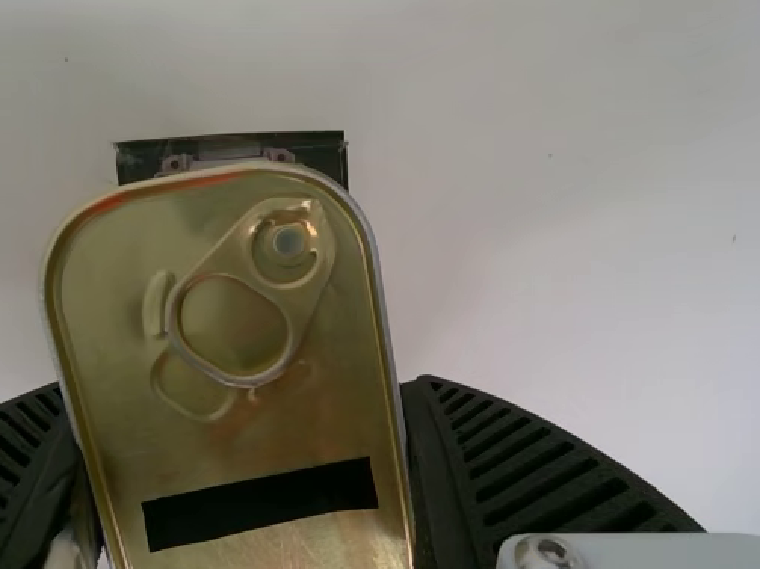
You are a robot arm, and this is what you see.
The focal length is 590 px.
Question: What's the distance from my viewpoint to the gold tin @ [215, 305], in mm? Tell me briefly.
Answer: The gold tin @ [215, 305] sits 98 millimetres from the camera.

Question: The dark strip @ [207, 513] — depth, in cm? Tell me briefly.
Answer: Relative to the camera, the dark strip @ [207, 513] sits at a depth of 10.3 centimetres.

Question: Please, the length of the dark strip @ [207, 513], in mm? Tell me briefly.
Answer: In real life, the dark strip @ [207, 513] is about 40 millimetres long.

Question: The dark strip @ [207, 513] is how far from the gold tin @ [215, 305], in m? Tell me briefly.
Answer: Straight-line distance, the gold tin @ [215, 305] to the dark strip @ [207, 513]: 0.037 metres.

